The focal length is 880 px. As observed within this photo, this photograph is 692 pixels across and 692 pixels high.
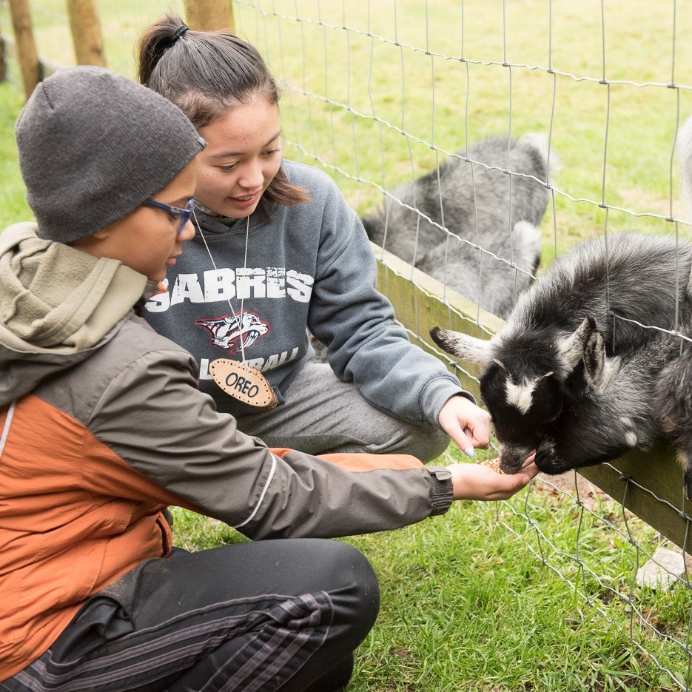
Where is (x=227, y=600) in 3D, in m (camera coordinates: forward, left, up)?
(2.02, 0.27, -0.58)

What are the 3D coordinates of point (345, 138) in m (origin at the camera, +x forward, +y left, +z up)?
(7.58, 0.01, 1.78)

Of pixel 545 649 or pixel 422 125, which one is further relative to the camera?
pixel 422 125

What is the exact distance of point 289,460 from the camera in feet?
7.18

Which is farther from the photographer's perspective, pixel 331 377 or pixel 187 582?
pixel 331 377

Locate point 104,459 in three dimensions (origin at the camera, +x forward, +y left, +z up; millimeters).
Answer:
(1889, 518, -243)

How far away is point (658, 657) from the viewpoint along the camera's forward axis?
8.13ft

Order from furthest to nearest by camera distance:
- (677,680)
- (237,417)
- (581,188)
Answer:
(581,188), (237,417), (677,680)

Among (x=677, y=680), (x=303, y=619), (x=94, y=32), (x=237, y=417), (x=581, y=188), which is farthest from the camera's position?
(x=94, y=32)

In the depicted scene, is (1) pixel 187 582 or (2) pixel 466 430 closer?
(1) pixel 187 582

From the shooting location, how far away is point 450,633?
2.66 metres

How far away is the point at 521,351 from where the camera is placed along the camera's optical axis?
99.0 inches

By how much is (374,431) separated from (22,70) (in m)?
7.75

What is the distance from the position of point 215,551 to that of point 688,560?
5.48 feet

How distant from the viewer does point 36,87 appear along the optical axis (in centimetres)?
190

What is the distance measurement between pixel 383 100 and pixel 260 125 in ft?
20.9

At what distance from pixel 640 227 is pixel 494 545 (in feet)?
8.66

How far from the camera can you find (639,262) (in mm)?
2496

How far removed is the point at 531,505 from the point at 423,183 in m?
2.62

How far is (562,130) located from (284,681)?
6.00m

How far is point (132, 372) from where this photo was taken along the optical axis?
1.84 m

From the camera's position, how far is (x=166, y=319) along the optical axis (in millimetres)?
2660

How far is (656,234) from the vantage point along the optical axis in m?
2.68
